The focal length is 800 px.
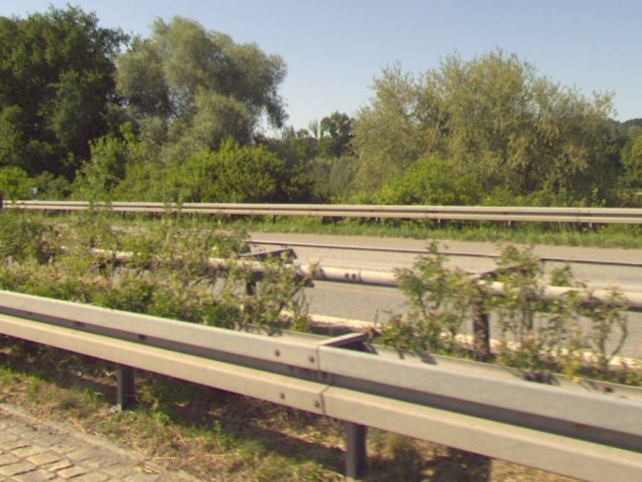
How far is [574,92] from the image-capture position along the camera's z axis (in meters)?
34.0

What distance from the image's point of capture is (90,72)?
56769mm

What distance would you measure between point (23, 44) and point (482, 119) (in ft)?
126

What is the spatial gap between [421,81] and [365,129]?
3.35 metres

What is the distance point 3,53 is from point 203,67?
16406 millimetres

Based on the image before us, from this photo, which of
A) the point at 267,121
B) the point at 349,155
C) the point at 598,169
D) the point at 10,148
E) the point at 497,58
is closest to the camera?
the point at 598,169

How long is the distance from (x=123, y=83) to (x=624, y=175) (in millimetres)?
34259

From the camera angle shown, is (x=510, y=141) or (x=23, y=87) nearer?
(x=510, y=141)

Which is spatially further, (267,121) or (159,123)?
(267,121)

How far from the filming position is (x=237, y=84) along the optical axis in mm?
57003

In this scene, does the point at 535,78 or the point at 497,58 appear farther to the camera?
the point at 497,58

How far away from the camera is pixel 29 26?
58.8m

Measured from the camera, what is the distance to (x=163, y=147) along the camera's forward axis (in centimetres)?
5340

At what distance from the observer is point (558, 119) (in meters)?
32.2

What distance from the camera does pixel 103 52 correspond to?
2466 inches

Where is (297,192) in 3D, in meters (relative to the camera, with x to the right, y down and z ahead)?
(-0.89, -1.87, 31.13)

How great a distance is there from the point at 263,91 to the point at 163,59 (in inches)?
332

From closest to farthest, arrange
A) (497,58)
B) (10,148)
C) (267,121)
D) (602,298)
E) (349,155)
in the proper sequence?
1. (602,298)
2. (497,58)
3. (349,155)
4. (10,148)
5. (267,121)

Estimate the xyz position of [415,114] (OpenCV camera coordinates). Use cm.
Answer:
(423, -551, 3532)

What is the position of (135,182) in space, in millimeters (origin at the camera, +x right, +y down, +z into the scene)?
(-8423, -2638, 36788)

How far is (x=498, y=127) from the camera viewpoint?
34839mm

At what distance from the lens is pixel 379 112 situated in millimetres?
36528

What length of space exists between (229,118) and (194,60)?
24.0 ft
